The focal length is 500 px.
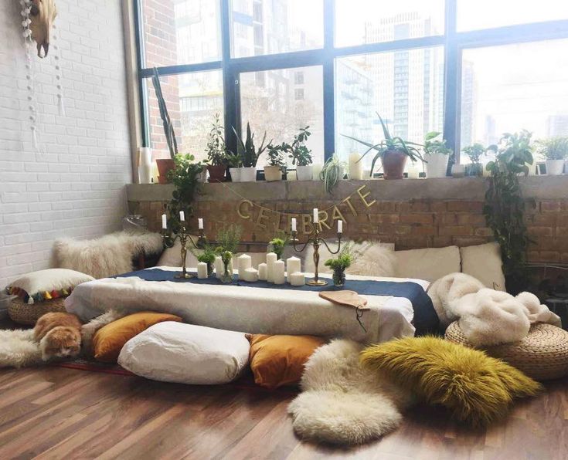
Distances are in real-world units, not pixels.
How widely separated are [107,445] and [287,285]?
4.85ft

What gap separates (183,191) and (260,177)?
765 millimetres

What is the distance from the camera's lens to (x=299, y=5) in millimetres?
4656

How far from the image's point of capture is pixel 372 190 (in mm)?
4215

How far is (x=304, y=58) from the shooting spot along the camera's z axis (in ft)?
15.2

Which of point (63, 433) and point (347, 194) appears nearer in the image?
point (63, 433)

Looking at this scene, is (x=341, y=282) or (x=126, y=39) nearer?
(x=341, y=282)

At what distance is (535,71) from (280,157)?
220cm

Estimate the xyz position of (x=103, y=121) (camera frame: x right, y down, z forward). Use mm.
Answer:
(-1805, -1084, 4996)

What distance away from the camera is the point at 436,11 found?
4.21 m

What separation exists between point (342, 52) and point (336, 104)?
456mm

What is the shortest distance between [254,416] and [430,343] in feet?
3.14

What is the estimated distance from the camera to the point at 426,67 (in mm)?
4281

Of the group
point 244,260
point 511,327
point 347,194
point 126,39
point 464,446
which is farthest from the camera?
point 126,39

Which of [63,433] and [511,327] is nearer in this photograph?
[63,433]

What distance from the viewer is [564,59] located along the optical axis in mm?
3863

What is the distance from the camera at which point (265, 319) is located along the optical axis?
9.78 ft

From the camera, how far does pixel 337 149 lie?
462cm

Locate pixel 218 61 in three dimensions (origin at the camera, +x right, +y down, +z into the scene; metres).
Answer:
(-0.66, -1.69, 5.02)

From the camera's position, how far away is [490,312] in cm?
275

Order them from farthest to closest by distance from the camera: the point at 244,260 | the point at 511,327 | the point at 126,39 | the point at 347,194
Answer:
1. the point at 126,39
2. the point at 347,194
3. the point at 244,260
4. the point at 511,327

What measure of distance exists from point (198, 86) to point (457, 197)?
2855mm

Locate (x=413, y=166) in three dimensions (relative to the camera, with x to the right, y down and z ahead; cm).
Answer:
(112, -55, 434)
